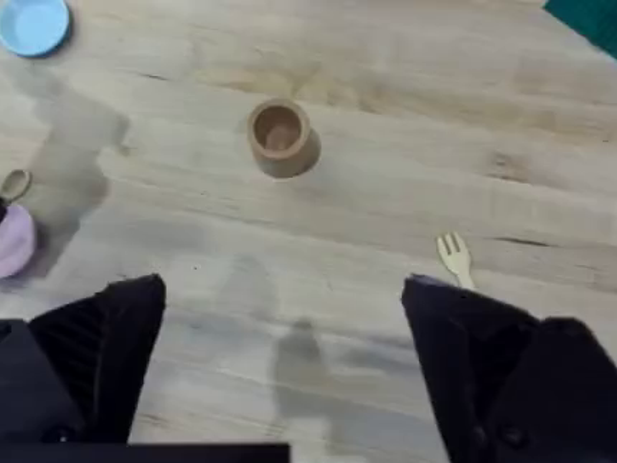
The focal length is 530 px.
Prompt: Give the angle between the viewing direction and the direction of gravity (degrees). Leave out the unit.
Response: 11

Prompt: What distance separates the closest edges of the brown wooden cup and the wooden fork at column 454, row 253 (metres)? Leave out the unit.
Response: 0.137

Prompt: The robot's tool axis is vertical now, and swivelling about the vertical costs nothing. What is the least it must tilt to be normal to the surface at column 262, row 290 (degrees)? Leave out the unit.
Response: 0

